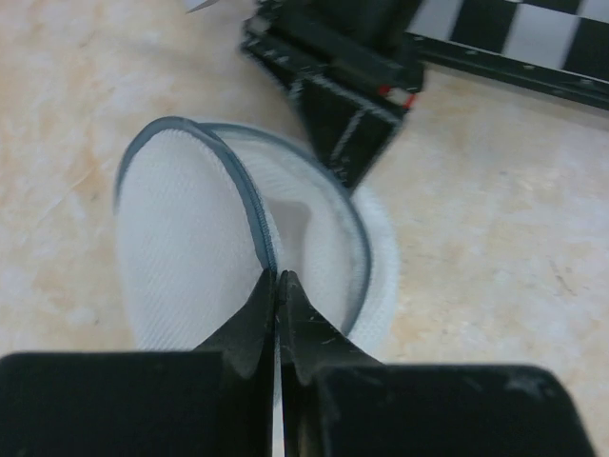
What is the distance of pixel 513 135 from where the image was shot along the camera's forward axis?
0.295 meters

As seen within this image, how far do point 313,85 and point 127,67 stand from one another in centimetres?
18.1

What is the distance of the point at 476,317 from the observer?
0.295 m

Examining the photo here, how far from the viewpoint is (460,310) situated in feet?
0.970

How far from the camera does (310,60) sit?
217 mm

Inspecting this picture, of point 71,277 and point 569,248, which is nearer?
point 569,248

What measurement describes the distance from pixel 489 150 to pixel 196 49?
232 millimetres

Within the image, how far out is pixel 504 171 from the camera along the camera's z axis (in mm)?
295

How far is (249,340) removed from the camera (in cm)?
8.5

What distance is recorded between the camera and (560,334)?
29.0cm

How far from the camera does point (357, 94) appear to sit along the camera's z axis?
22.5cm

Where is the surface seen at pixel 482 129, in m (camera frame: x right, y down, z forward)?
(0.125, -0.070, 0.296)

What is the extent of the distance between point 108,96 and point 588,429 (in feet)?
1.402

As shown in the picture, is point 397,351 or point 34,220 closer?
point 397,351

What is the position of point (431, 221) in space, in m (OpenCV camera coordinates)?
(0.090, -0.005, 0.299)

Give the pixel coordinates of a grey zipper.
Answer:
(245, 186)

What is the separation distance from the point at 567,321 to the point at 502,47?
189mm
